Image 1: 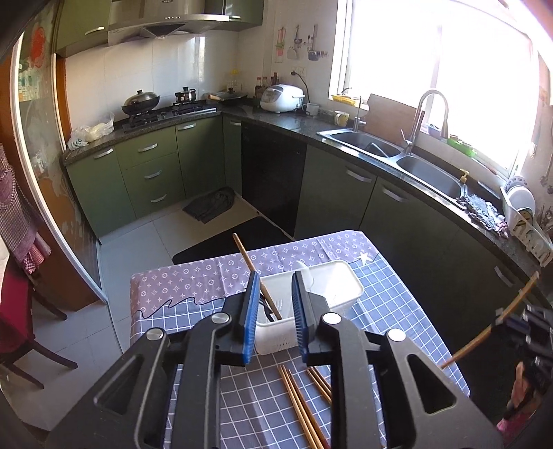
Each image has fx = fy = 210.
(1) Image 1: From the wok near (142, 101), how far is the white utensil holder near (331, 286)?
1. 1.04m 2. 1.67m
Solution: 2.
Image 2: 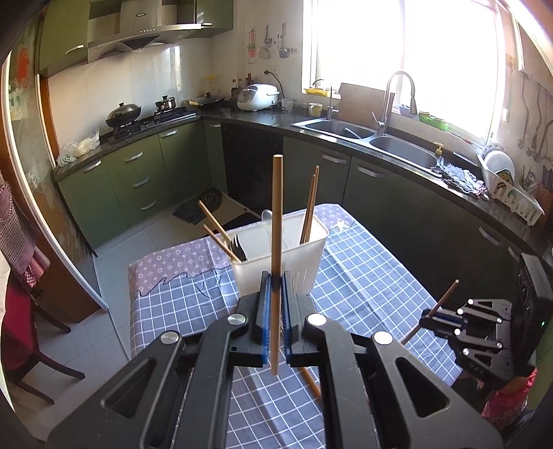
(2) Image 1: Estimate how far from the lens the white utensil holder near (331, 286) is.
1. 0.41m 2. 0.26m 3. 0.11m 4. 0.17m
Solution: 2.
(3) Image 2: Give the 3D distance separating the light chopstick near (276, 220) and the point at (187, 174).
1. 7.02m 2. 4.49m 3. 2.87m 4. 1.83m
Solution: 4.
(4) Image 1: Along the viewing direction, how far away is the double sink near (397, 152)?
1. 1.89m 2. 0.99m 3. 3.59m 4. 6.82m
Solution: 2.
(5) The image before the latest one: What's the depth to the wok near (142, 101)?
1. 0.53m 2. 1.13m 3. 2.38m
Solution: 2.
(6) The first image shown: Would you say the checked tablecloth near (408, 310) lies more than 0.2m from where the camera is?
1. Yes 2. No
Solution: 1.
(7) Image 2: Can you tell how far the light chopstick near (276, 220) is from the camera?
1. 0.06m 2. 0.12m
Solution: 2.
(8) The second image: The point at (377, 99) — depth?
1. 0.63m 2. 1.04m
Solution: 2.
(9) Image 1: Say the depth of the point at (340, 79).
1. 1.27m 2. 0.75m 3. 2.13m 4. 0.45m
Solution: 1.
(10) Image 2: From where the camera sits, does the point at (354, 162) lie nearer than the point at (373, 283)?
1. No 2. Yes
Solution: 1.
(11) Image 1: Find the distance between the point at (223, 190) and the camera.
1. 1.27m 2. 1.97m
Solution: 2.
